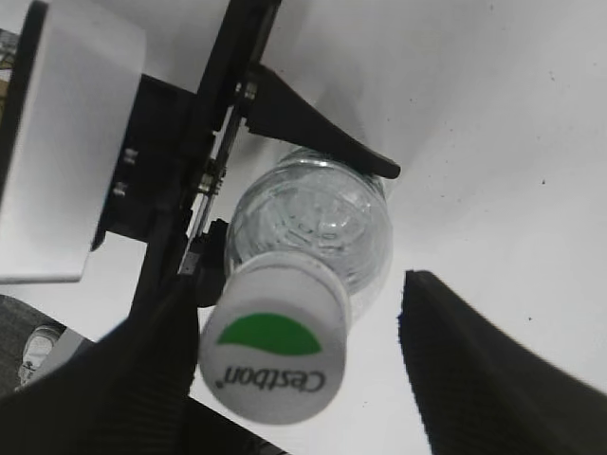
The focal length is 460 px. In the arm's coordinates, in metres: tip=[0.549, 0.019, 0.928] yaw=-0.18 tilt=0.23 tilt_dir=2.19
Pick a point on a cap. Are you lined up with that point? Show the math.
Cap: at (273, 348)
Where the gripper would land: (301, 307)
Gap right in the image ~ -0.001 m
Gap up in the image ~ 0.005 m (as if seen from straight overhead; perspective puts the point's pixel below the landing spot)
Image right, in the arm's axes = (cos(yaw), sin(yaw)) = (cos(-0.18), sin(-0.18)) = (0.984, -0.179)
Image up, in the arm's axes = (-sin(yaw), cos(yaw)) = (0.179, 0.984)
Move = gap right * image right + gap up * image up = -0.001 * (0.984, -0.179) + 0.005 * (0.179, 0.984) = (0.000, 0.005) m
Target = tip + move = (0.549, 0.019) + (0.000, 0.005) = (0.549, 0.024) m
Length of the move = sqrt(0.000**2 + 0.005**2) = 0.005 m
Lined up (within 0.02 m)? 0.005 < 0.02, so yes
